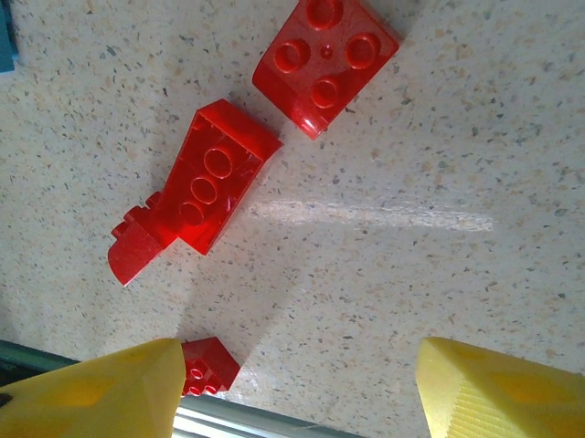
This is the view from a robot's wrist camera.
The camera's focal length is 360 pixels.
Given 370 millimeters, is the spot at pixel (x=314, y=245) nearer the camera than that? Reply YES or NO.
YES
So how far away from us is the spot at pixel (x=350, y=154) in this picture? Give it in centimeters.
14.6 centimeters from the camera.
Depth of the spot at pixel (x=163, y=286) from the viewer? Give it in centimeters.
About 23.4 centimeters.
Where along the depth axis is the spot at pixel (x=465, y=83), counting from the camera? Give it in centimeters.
11.9 centimeters or so.
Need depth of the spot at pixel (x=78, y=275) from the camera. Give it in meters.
The spot at pixel (x=78, y=275) sits about 0.263 meters away.
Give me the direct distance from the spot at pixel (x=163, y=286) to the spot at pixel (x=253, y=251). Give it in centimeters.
Close to 8.2 centimeters.
